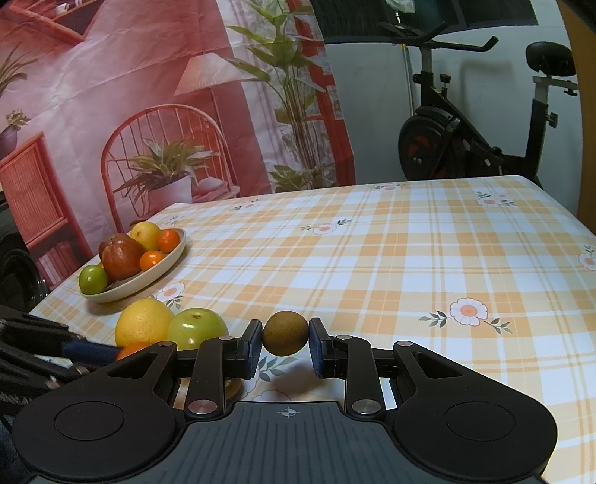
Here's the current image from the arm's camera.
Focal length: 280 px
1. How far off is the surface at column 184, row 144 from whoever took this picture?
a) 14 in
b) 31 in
b
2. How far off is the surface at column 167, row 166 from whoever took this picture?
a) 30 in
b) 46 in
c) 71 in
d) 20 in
a
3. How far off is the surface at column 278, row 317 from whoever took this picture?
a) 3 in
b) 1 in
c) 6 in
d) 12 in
c
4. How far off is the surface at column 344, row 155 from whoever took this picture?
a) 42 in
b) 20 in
a
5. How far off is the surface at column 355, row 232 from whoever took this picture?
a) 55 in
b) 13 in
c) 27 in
b
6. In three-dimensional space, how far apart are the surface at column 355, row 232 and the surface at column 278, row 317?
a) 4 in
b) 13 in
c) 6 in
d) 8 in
d
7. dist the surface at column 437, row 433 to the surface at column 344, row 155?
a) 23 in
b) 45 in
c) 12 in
b
